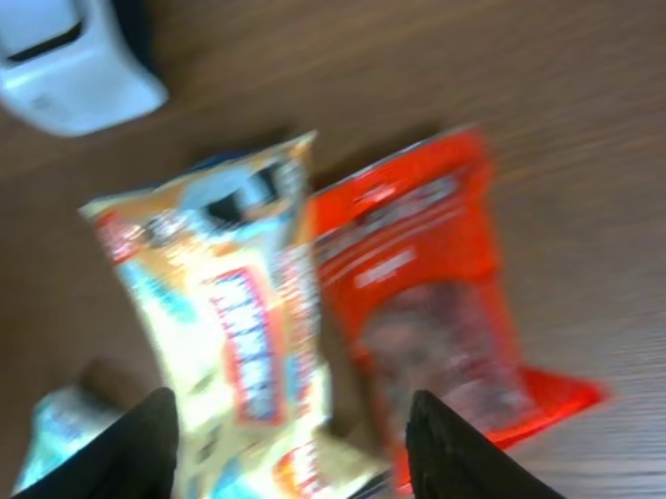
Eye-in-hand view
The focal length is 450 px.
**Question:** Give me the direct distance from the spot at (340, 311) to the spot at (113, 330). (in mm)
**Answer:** 165

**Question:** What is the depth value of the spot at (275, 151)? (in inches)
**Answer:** 9.7

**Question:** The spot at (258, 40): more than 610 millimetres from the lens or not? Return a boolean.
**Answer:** false

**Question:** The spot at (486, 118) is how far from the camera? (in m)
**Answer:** 0.256

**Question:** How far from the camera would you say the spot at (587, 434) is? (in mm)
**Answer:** 241

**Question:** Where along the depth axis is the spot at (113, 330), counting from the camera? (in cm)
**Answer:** 30.4

